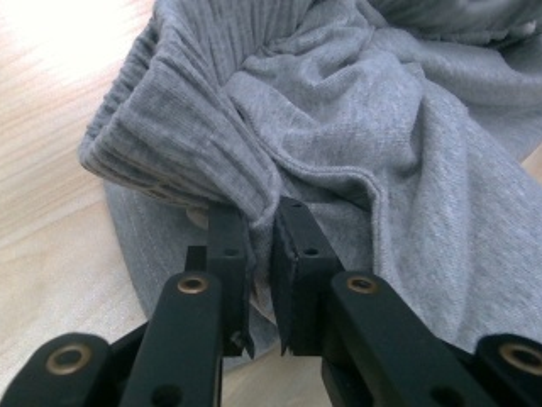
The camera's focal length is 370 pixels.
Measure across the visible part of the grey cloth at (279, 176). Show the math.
Actual span ≈ 12.3 cm
Endpoints: (104, 176), (529, 176)
Span in pixels = 529 − 104 = 425 px
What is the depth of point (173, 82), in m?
0.086
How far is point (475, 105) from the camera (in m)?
0.169
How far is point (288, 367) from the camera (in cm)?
13.9
